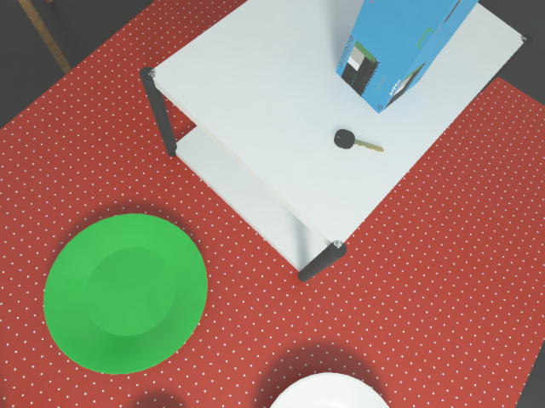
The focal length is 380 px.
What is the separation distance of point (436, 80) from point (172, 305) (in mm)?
440

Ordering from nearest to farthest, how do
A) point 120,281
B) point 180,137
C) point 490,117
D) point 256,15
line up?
point 256,15, point 120,281, point 180,137, point 490,117

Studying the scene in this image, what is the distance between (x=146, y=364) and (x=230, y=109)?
0.33m

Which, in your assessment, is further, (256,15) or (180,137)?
(180,137)

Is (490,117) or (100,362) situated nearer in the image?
(100,362)

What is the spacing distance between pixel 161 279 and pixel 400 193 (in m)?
0.39

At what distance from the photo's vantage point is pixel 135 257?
0.54 metres

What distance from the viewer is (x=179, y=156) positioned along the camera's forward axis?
0.59m

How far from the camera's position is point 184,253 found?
0.53 m

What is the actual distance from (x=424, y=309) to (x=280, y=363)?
0.731ft

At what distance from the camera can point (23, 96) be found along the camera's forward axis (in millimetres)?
1359

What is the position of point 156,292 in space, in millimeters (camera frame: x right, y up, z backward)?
(-159, -121, -523)

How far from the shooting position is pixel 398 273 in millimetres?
571

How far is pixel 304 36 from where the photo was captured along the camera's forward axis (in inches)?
17.86

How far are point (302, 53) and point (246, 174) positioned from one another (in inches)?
7.93

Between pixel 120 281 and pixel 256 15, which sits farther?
pixel 120 281

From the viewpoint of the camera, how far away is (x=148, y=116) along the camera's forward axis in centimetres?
61.1

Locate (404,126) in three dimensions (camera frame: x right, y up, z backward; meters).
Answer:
(0.147, 0.087, -0.428)

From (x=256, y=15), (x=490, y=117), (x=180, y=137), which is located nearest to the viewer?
(x=256, y=15)

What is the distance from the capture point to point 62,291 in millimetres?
502

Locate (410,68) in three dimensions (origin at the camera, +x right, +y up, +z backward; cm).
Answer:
(13.0, 12.7, -35.9)

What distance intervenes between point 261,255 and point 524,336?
401mm

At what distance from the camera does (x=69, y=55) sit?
1.43 metres
